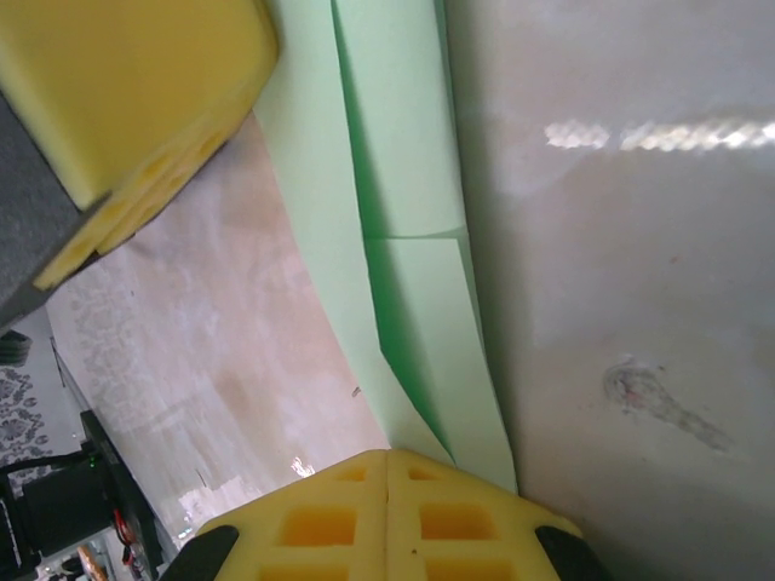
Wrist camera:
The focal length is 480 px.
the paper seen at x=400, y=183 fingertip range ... 0.057 metres
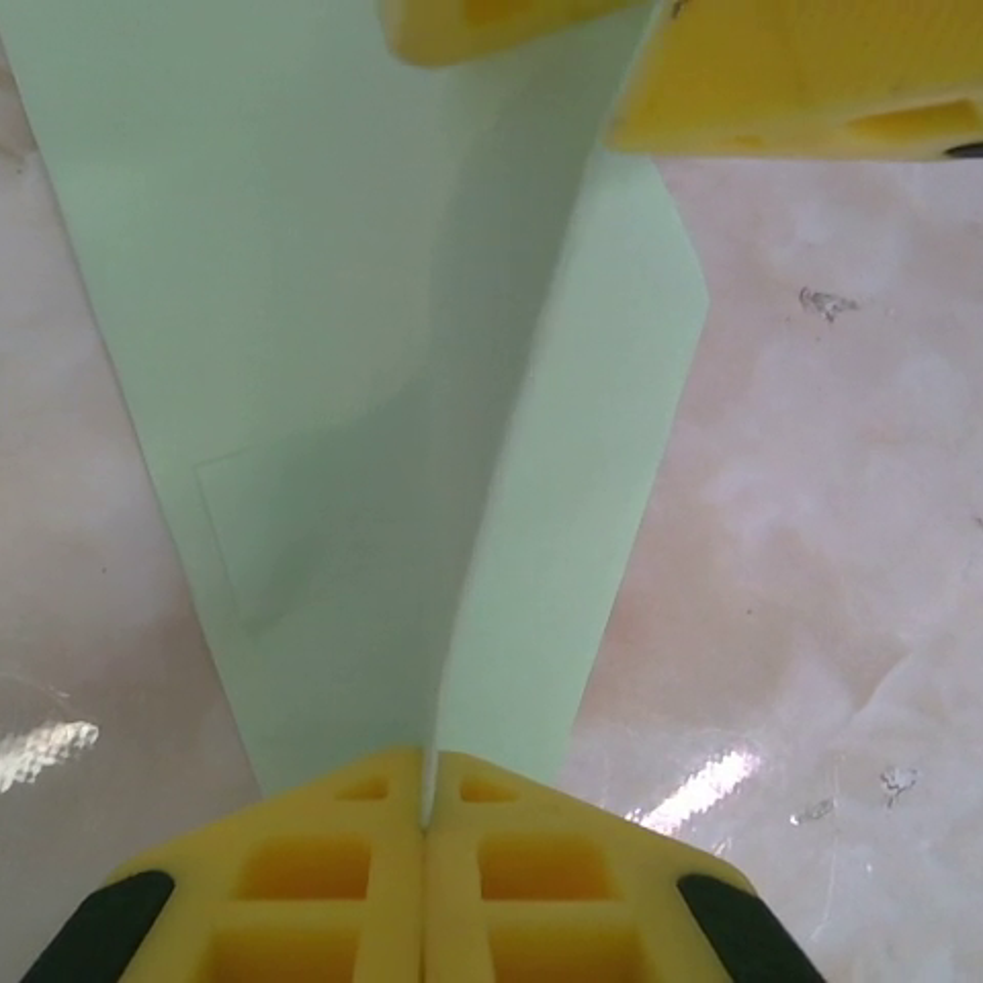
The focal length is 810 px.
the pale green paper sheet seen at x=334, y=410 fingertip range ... 0.054 metres
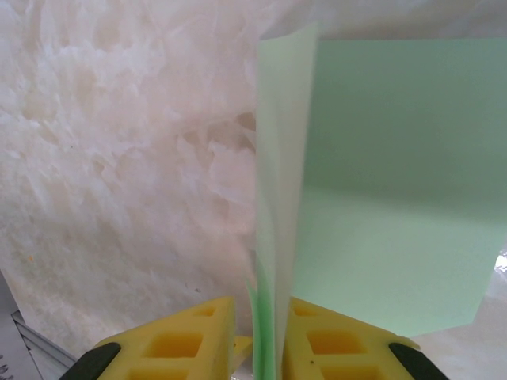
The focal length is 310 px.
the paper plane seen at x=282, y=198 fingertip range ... 0.057 metres
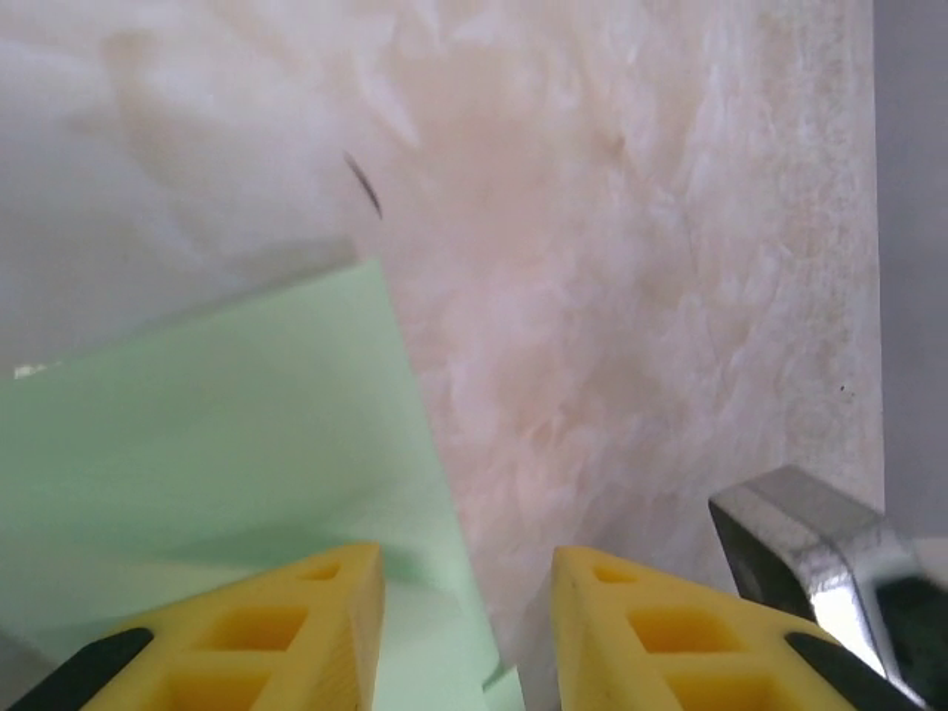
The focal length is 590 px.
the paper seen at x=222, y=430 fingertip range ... 0.045 metres
